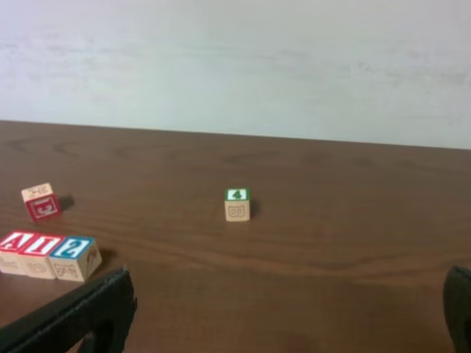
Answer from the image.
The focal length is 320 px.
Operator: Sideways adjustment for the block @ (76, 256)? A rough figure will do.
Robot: Left 193 millimeters.
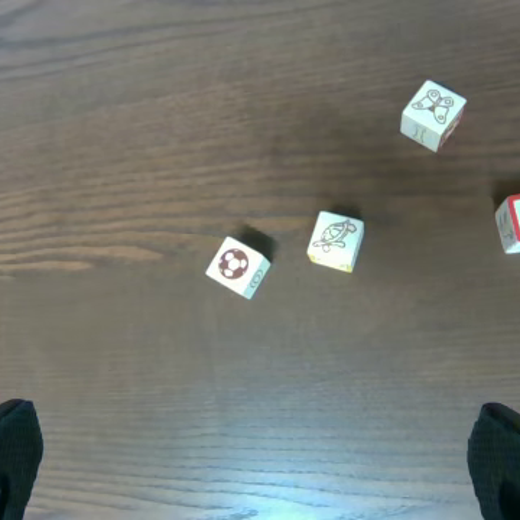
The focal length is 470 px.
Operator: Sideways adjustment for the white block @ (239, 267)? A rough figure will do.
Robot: Left 8 millimeters.
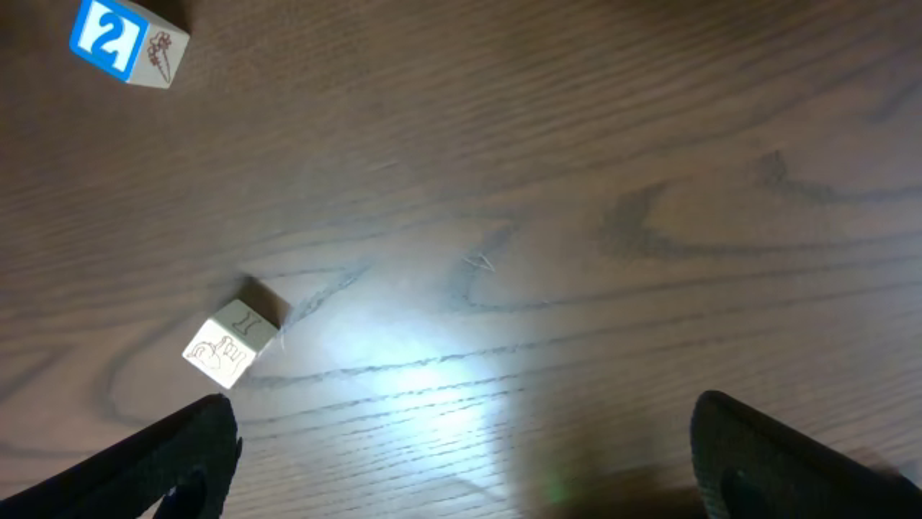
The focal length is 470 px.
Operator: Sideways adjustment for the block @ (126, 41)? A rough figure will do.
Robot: Left 147 millimeters.
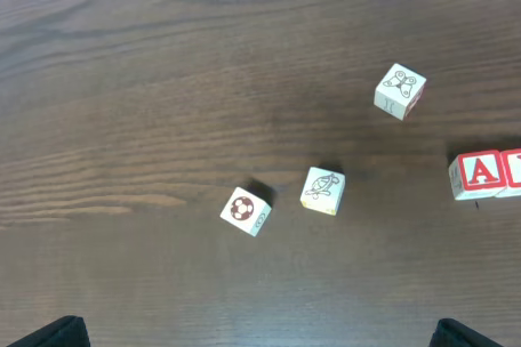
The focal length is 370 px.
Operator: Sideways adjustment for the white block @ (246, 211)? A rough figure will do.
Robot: Left 8 millimeters.
